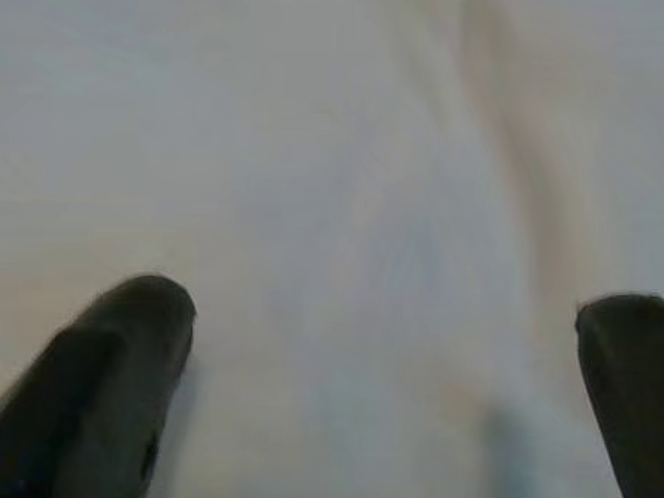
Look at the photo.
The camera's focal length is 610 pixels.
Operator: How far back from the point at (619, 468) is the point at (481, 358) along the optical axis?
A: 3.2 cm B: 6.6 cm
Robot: B
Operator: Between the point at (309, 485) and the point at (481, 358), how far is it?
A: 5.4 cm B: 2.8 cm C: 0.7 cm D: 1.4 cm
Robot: A
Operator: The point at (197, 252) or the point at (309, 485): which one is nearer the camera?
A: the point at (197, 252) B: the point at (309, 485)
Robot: B
